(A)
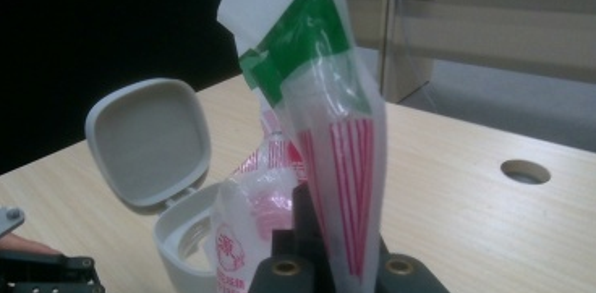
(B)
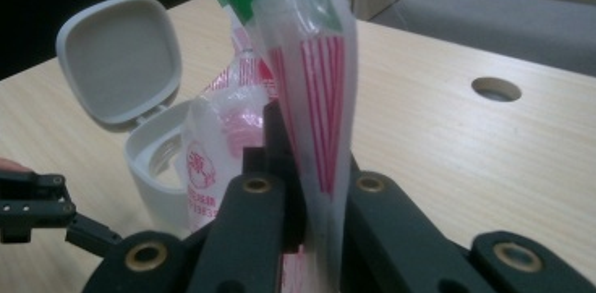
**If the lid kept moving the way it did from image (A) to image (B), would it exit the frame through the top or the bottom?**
the top

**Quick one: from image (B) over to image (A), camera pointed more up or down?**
up

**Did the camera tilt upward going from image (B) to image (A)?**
yes

